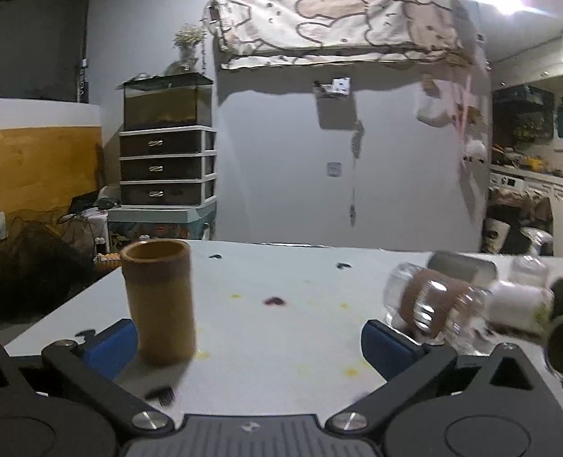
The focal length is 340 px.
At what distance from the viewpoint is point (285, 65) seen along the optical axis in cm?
115.9

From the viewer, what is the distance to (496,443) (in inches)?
1.81

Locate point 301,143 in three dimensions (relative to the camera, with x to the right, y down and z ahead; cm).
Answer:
(8.1, -32.3, 126.0)

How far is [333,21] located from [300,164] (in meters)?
0.59

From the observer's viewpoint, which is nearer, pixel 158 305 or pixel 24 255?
pixel 158 305

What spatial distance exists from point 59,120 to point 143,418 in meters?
1.36

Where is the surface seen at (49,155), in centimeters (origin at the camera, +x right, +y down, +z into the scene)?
(-83.2, -27.9, 99.8)

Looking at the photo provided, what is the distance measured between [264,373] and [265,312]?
0.13m

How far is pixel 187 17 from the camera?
1166 millimetres

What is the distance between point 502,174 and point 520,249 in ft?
5.82

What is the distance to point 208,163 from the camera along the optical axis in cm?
119.5

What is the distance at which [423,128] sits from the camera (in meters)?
1.19

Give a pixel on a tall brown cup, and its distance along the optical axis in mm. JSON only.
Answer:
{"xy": [160, 303], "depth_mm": 301}

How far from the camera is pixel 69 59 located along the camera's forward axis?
112.1cm

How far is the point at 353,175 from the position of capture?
127.0cm

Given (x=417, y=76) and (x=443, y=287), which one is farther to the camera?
(x=417, y=76)

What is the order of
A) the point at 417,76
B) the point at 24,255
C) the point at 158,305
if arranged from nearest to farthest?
the point at 158,305, the point at 24,255, the point at 417,76

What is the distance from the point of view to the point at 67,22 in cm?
105.8
